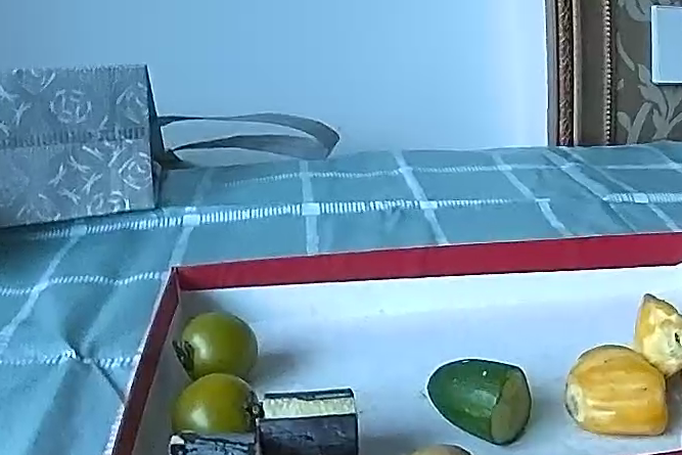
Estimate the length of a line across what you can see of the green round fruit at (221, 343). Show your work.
True span ≈ 3.8 cm
Edges: (174, 345), (257, 343)
Span in pixels = √((257 − 174)² + (345 − 343)²) = 83 px
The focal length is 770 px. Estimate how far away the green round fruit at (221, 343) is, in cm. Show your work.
Depth = focal length × true span / span in pixels = 770 × 3.8 / 83 = 35.3 cm
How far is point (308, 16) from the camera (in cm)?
80.7
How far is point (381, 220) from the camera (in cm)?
55.2
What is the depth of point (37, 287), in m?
0.49
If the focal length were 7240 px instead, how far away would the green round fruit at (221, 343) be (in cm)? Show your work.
Depth = focal length × true span / span in pixels = 7240 × 3.8 / 83 = 331.5 cm
